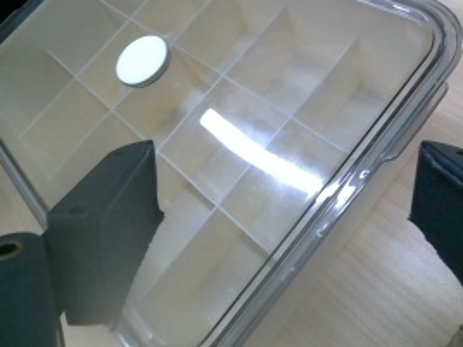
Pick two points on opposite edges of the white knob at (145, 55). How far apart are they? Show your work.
Physical size ≈ 3.4 cm
Edges: (125, 83), (160, 37)
Apparent size = √((160 − 125)² + (83 − 37)²) = 58 px
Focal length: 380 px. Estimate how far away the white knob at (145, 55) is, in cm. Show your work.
Distance = focal length × physical size ÷ apparent size = 380 × 3.4 ÷ 58 = 22.3 cm
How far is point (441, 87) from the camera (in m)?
0.164
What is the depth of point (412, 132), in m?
0.162
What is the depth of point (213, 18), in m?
0.282
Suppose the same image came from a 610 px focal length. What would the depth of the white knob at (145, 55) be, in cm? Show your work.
Distance = focal length × physical size ÷ apparent size = 610 × 3.4 ÷ 58 = 35.8 cm
